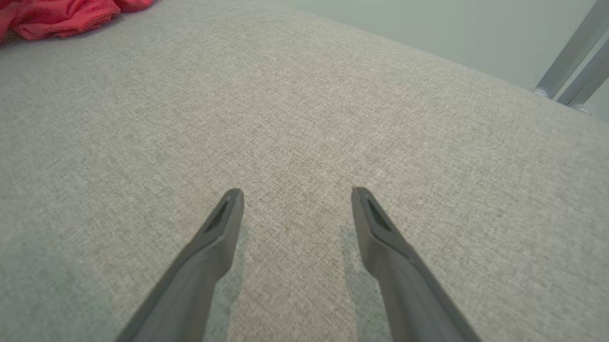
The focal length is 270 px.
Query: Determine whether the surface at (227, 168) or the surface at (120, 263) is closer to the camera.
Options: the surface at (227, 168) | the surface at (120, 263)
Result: the surface at (120, 263)
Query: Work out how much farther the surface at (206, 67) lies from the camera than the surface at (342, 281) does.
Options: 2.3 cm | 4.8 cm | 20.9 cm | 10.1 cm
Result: 10.1 cm
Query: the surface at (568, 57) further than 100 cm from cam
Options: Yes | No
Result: No
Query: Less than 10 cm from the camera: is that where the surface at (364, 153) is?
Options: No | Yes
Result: No
